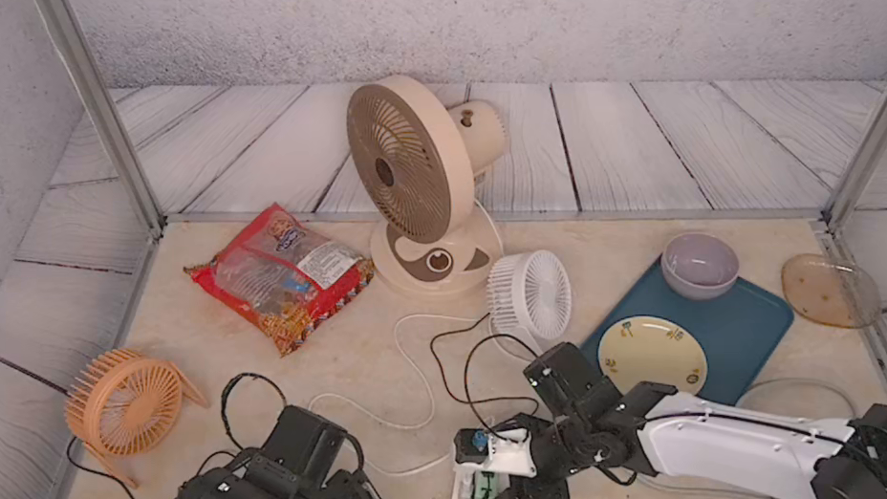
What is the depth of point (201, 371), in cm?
105.1
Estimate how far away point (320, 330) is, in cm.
107.8
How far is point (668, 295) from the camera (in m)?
1.098
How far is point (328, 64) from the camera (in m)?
1.062
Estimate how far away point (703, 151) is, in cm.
118.1
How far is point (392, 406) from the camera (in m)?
1.006
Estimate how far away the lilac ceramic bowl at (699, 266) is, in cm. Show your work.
Real size ~ 12.1 cm
Opposite edges: (659, 266), (739, 266)
Size in the image = 739 - 659 = 80 px
Focal length ~ 720 px
Depth = focal length * real size / size in the image = 720 * 12.1 / 80 = 108.9 cm
